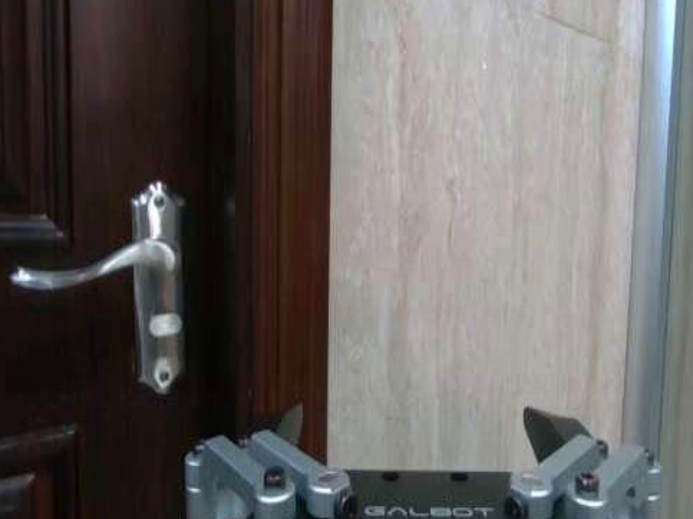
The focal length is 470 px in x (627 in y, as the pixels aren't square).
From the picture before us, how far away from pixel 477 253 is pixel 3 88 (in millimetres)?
438

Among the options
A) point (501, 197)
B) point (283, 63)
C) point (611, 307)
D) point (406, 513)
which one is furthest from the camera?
point (611, 307)

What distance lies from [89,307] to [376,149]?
0.275 m

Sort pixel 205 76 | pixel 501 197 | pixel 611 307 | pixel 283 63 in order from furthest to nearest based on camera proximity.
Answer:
pixel 611 307 → pixel 501 197 → pixel 205 76 → pixel 283 63

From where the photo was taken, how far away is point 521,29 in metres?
0.505

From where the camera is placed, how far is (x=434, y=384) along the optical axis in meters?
0.486

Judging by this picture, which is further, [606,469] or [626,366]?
[626,366]

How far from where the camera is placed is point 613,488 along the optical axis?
12.7 cm

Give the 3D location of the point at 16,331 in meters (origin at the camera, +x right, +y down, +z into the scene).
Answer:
(-0.269, 0.045, 0.402)

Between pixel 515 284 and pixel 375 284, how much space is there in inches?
7.44

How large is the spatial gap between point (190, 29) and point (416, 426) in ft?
1.200

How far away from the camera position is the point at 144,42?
42.7 centimetres

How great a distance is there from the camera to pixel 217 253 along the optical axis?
43.3 cm

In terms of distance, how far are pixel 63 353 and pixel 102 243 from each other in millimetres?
77

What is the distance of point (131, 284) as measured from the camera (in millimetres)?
434

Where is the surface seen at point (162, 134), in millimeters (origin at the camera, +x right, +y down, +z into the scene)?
(-166, -86, 439)

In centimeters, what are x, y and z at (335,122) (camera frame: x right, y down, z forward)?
(-0.9, -9.3, 42.3)

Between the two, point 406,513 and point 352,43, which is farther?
point 352,43

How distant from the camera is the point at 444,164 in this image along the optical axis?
1.549ft

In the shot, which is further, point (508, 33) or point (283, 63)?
point (508, 33)

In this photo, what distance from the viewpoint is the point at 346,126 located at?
0.428 meters

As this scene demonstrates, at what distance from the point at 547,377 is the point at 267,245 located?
0.385m

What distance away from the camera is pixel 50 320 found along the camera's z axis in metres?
0.412
